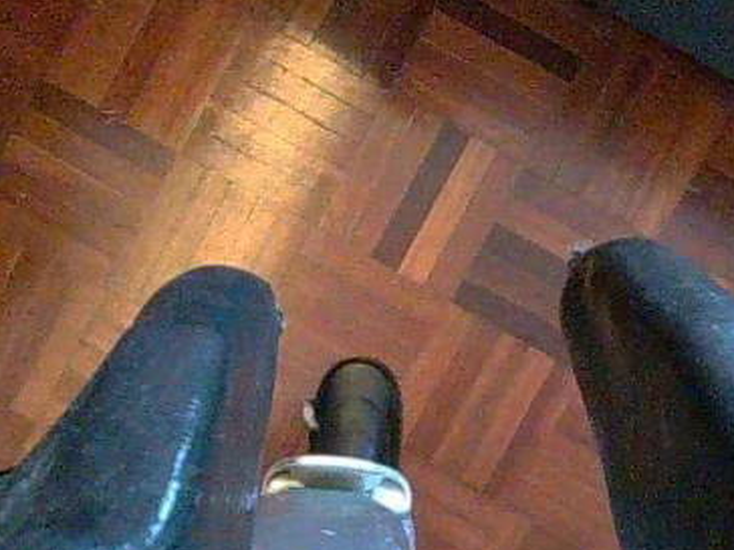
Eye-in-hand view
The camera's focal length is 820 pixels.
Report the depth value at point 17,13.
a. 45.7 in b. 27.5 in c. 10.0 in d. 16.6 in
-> b.
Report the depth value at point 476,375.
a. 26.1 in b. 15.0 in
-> a.
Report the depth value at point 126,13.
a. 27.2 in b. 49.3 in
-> a.
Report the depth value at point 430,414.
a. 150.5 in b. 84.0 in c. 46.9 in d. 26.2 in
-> d.
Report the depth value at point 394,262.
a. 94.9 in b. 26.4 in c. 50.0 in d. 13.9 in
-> b.
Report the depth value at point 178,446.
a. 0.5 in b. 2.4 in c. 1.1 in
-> b.
